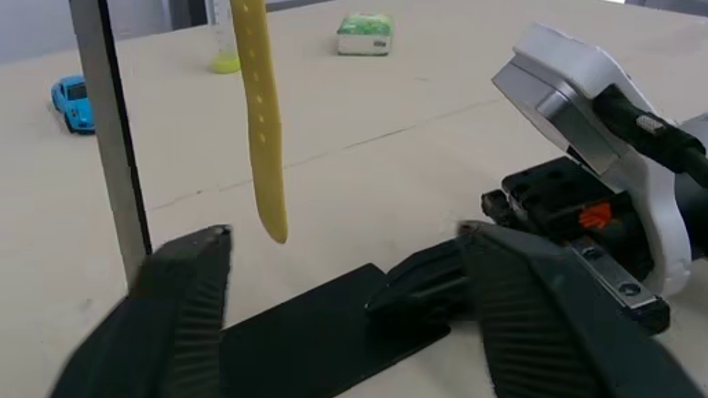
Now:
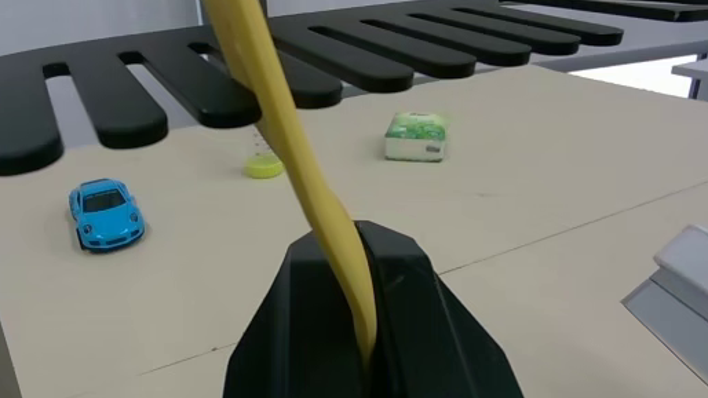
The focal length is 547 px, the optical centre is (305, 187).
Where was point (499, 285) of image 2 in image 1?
[429, 142]
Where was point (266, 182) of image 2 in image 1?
[229, 76]
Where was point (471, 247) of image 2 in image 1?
[409, 116]
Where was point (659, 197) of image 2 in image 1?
hidden
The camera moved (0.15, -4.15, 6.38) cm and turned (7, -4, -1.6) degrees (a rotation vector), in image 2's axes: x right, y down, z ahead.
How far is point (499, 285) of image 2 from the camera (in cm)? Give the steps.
Same point in image 1: (429, 142)
Lens distortion: small
With the camera's turn undone = (429, 142) rotated by (-7, 4, 1.6) degrees = (470, 213)
Parallax in y = 213 − 285 = -72 px
Pixels from centre = 213 − 187 = 26 px
Depth = (focal length × move down − pixels from centre × move ahead) / parallax = (547 × (-4.15) − 26 × 6.38) / (-72) = (-2270.05 − 165.88) / (-72) = -2435.93 / (-72) = 33.8 cm
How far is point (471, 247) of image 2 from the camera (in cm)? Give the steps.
Same point in image 1: (409, 116)
Lens distortion: small
With the camera's turn undone = (409, 116) rotated by (-7, 4, 1.6) degrees = (449, 186)
Parallax in y = 186 − 247 = -61 px
Pixels from centre = 186 − 187 = -1 px
Depth = (focal length × move down − pixels from centre × move ahead) / parallax = (547 × (-4.15) − (-1) × 6.38) / (-61) = (-2270.05 − (-6.38)) / (-61) = -2263.67 / (-61) = 37.1 cm
